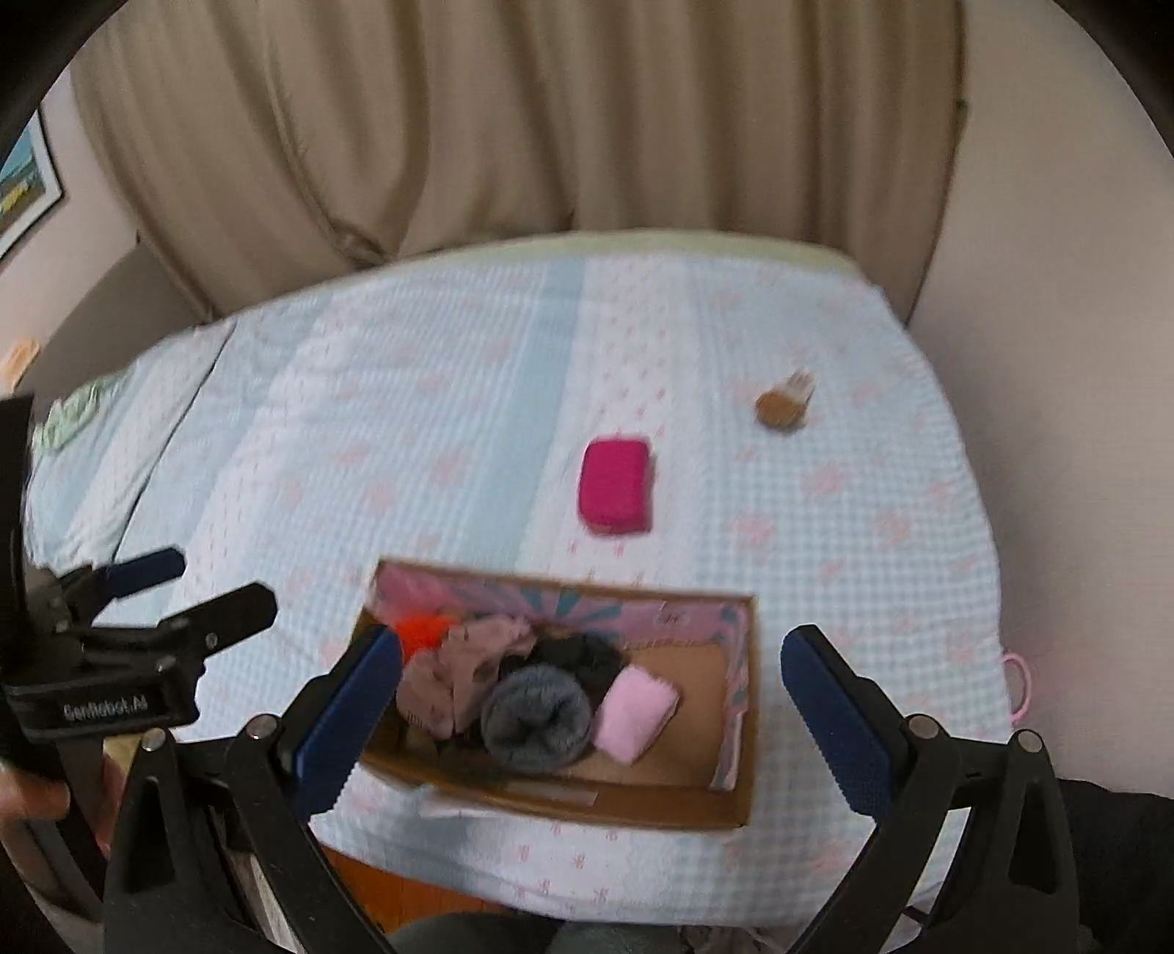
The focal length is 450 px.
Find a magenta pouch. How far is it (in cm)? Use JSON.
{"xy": [615, 485], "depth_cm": 43.5}
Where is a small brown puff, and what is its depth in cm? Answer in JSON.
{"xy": [784, 402], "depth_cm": 45.8}
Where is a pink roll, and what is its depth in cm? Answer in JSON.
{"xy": [635, 716], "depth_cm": 31.7}
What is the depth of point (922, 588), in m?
0.356
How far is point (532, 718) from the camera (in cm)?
29.3
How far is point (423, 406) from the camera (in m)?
0.579
